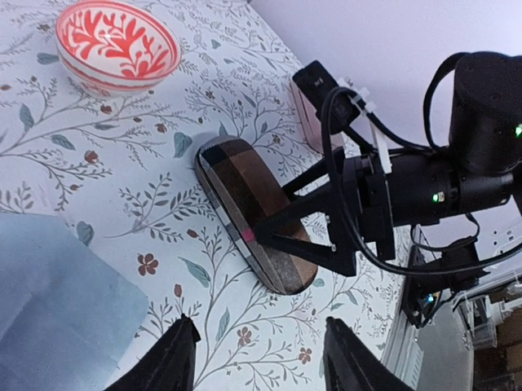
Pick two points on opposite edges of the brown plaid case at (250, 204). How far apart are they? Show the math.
Real size ≈ 15.5 cm
Edge pixels: (212, 139), (302, 290)
Size in the image = √((302 - 212)² + (290 - 139)²) = 176 px
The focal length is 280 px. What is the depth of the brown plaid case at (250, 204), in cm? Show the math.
Distance = focal length · real size / size in the image = 280 · 15.5 / 176 = 24.7 cm
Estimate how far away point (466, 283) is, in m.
0.362
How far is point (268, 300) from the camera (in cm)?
23.8
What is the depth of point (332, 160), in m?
0.163
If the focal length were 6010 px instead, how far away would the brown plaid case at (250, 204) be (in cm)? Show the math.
Distance = focal length · real size / size in the image = 6010 · 15.5 / 176 = 529.3 cm
